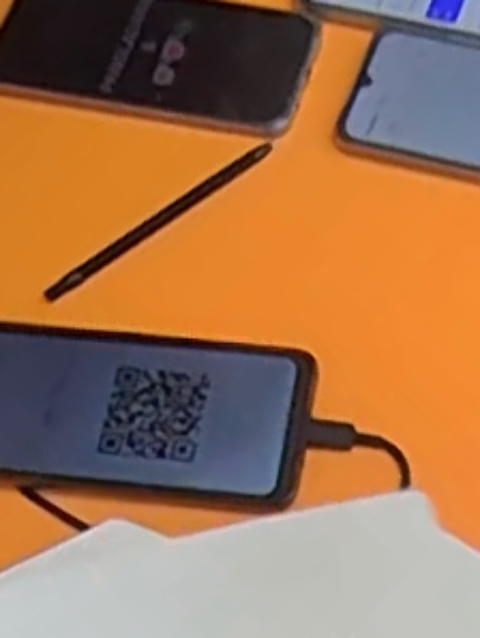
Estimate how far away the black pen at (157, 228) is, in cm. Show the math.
Edges: (45, 299), (271, 145)
True size across the line of sight: about 13.6 cm
Apparent size = sqrt((271 - 45)^2 + (299 - 145)^2) = 273 px
Focal length: about 1230 px
Depth = focal length * true size / apparent size = 1230 * 13.6 / 273 = 61.3 cm
